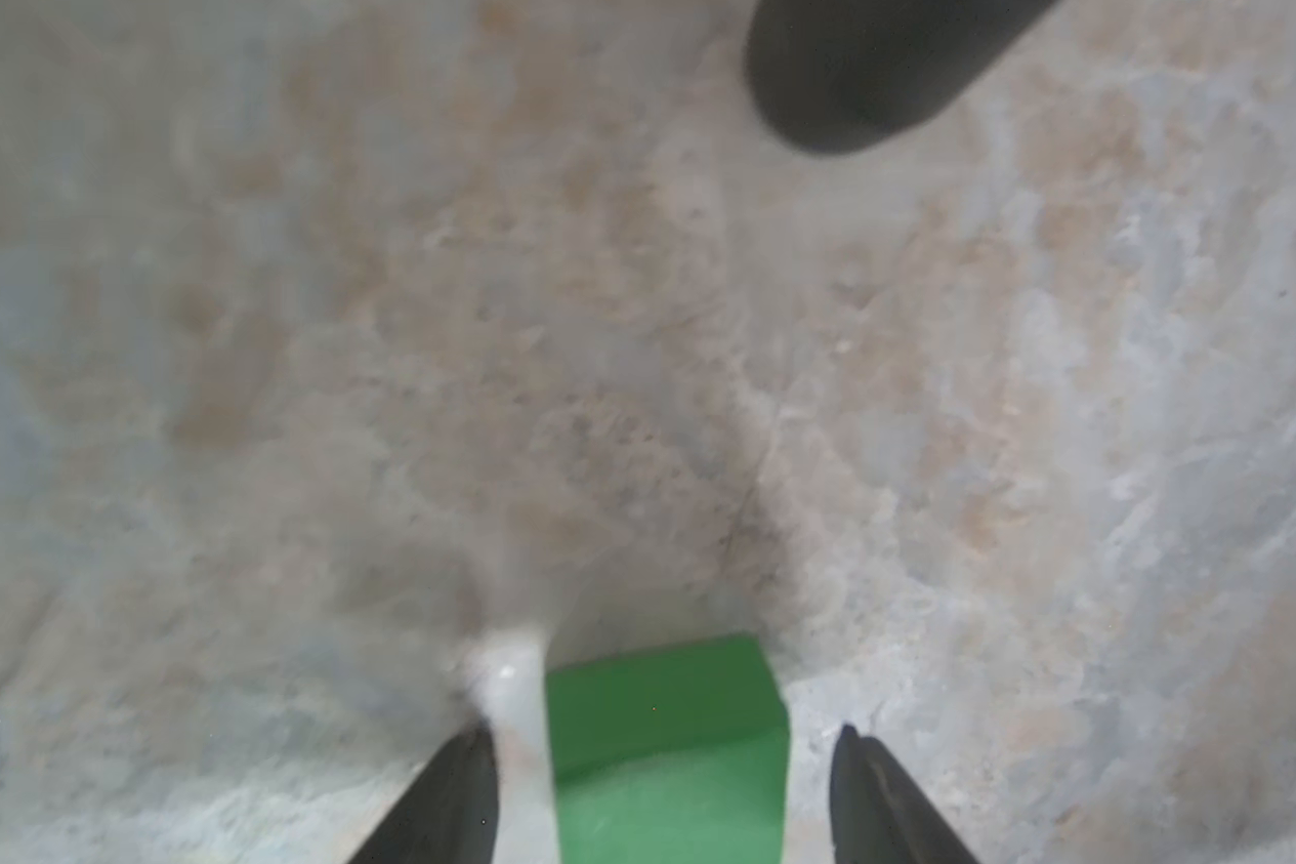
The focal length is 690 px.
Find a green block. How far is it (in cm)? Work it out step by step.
Position in the image: (669, 723)
Edge pixels: (555, 796), (788, 755)
Size in pixels = sqrt((788 - 555)^2 + (796 - 755)^2) = 237 px
Real size ≈ 2.8 cm
Distance = focal length * real size / size in pixels = 690 * 2.8 / 237 = 8.2 cm
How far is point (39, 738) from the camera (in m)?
0.078
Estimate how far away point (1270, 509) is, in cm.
11.1
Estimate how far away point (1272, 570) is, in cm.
11.8
